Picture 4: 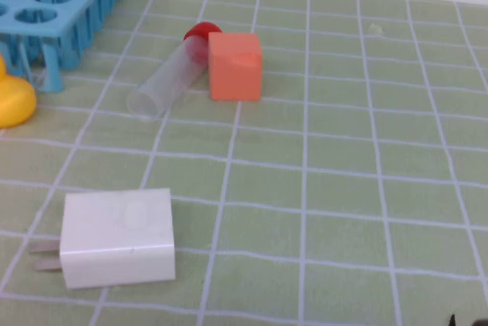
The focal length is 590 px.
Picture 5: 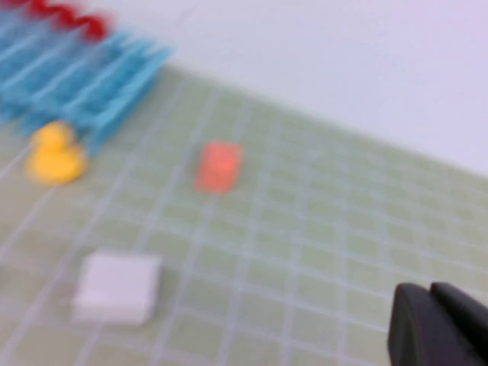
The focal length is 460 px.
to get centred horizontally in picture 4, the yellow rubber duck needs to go right.
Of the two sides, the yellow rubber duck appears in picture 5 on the left.
